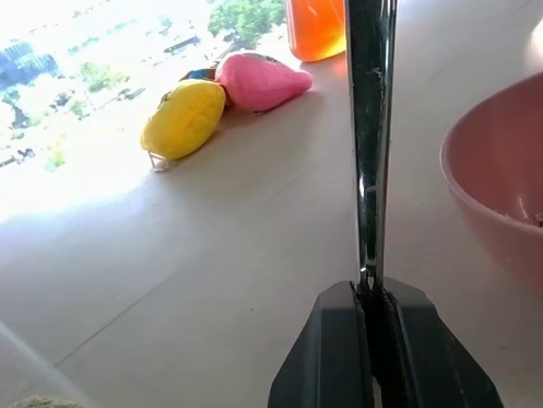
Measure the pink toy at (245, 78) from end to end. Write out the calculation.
Actual size ≈ 8.4 cm
Opposite edges: (218, 67), (293, 97)
Size in the image = √((293 − 218)² + (97 − 67)²) = 81 px
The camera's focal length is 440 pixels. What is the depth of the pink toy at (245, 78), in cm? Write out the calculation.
Distance from the camera = focal length × actual size ÷ size in the image = 440 × 8.4 ÷ 81 = 45.6 cm
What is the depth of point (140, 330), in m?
0.232
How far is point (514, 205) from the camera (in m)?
0.185
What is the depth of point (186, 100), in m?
0.408
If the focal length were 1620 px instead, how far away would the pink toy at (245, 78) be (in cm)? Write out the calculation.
Distance from the camera = focal length × actual size ÷ size in the image = 1620 × 8.4 ÷ 81 = 168.0 cm
